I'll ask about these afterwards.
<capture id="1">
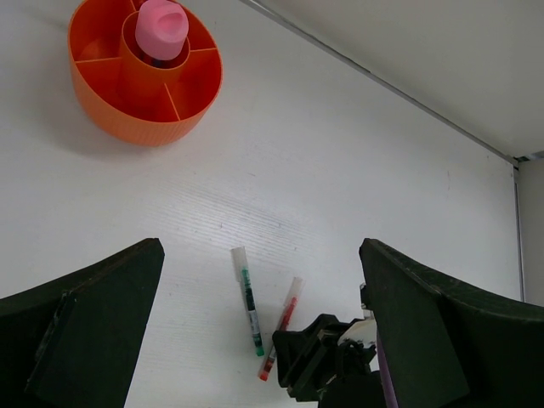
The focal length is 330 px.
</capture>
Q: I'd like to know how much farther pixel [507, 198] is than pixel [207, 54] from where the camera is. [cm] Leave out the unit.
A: 43.4
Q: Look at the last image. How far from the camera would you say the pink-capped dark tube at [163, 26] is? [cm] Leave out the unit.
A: 27.8
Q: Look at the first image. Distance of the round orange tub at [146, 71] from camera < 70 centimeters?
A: Yes
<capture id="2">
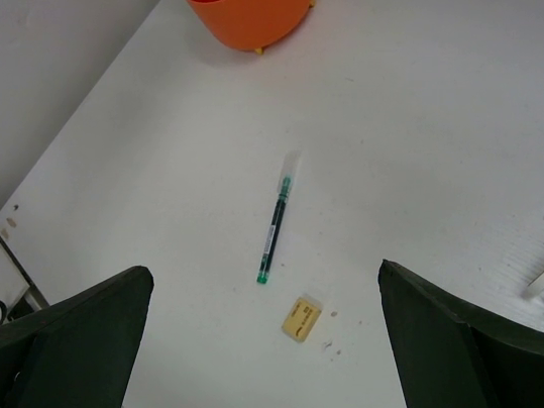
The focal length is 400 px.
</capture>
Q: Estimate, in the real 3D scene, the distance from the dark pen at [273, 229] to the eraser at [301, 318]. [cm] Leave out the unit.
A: 9.5
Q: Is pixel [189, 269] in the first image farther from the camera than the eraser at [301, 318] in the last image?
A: Yes
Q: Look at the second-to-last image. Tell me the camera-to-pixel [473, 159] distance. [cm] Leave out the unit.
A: 76.0
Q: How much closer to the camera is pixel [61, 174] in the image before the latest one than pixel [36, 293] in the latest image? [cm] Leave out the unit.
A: 16.6
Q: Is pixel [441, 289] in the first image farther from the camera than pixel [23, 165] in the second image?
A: No
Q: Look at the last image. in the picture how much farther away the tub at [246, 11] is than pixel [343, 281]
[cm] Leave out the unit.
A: 8.9
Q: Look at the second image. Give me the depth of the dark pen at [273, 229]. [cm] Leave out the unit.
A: 40.1
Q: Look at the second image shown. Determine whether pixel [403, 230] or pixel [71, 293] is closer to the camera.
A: pixel [403, 230]
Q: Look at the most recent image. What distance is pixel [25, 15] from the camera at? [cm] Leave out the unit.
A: 57.6
